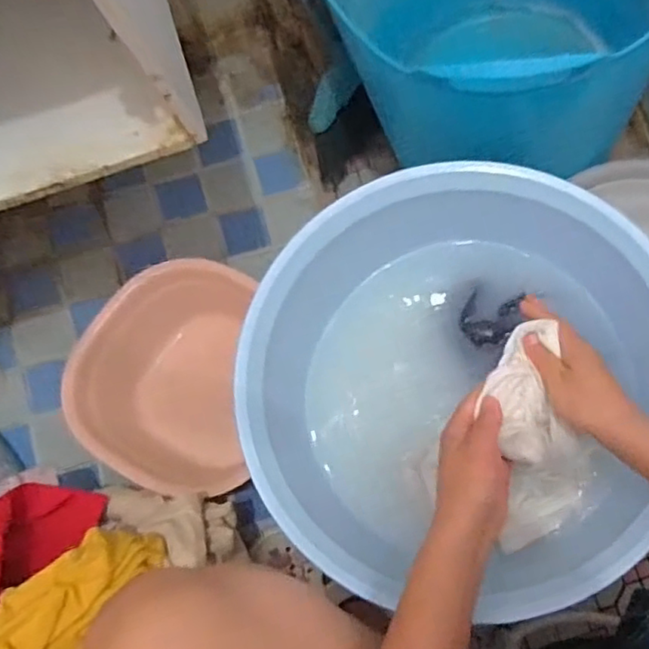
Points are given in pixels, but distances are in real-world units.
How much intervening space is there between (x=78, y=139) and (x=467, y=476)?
459 millimetres

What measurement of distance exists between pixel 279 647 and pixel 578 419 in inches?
10.50

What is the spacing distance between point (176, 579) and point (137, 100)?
0.419 meters

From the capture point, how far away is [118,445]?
0.808 meters

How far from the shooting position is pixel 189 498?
26.79 inches

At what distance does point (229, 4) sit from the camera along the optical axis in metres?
1.009

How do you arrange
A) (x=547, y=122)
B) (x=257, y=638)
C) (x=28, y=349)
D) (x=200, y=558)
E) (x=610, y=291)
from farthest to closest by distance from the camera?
(x=28, y=349) → (x=547, y=122) → (x=200, y=558) → (x=610, y=291) → (x=257, y=638)

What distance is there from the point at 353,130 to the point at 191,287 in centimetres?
33.5

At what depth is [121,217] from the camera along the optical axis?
0.996 meters

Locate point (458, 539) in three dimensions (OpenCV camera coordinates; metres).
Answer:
(0.092, 0.147, 0.382)

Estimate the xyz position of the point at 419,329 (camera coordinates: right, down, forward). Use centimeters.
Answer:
(10.4, 0.8, 62.1)

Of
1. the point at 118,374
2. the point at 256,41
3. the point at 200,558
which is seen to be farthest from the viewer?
the point at 256,41

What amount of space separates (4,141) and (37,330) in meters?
0.390

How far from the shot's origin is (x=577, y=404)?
42.9 centimetres

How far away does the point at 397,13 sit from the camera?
0.857 m

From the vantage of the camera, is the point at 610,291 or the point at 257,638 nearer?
the point at 257,638

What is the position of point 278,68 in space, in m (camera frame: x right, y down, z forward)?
(-0.056, -0.396, 1.034)

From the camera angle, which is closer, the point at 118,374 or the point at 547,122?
the point at 547,122

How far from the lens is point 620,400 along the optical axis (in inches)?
16.50

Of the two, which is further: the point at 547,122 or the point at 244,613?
the point at 547,122

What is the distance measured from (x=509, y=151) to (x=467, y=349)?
0.291 metres

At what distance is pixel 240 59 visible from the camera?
106.1 centimetres

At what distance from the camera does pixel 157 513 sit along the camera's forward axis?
0.679m
